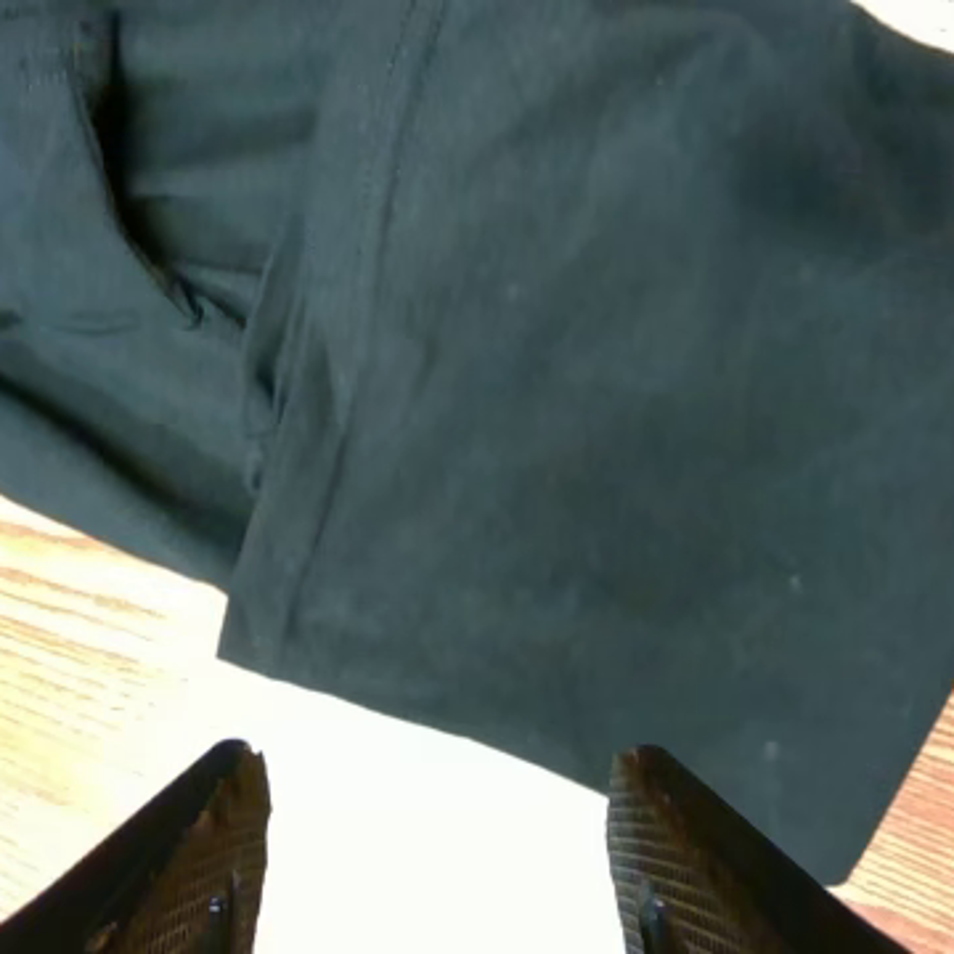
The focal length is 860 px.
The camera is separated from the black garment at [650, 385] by 219 mm.
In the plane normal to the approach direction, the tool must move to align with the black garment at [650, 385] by 54 mm right and 0 mm up.
